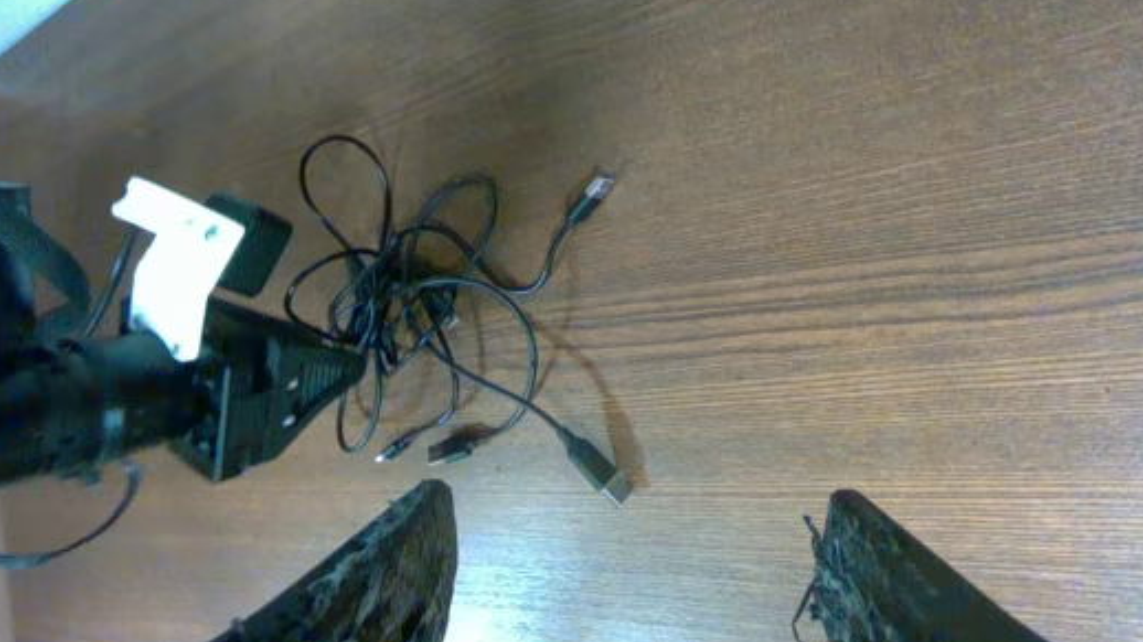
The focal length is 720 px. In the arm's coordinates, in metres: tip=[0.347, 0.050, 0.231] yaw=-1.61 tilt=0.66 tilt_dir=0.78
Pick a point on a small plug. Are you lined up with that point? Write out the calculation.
Small plug: at (610, 482)
Going straight down, the gripper lands at: (928, 345)
Error right in the picture: about -0.160 m
Error up in the picture: about -0.083 m
Picture right, in the arm's axes = (cos(yaw), sin(yaw)) = (cos(-1.61), sin(-1.61)) = (-0.039, -0.999)
Picture up, in the arm's axes = (-sin(yaw), cos(yaw)) = (0.999, -0.039)
Move = error right * picture right + error up * picture up = -0.160 * (-0.039, -0.999) + (-0.083) * (0.999, -0.039) = (-0.077, 0.163) m
Target = tip + move = (0.347, 0.050) + (-0.077, 0.163) = (0.270, 0.213) m
Length of the move = sqrt((-0.077)^2 + 0.163^2) = 0.180 m
Lined up (within 0.02 m)? 0.180 >= 0.02, so no
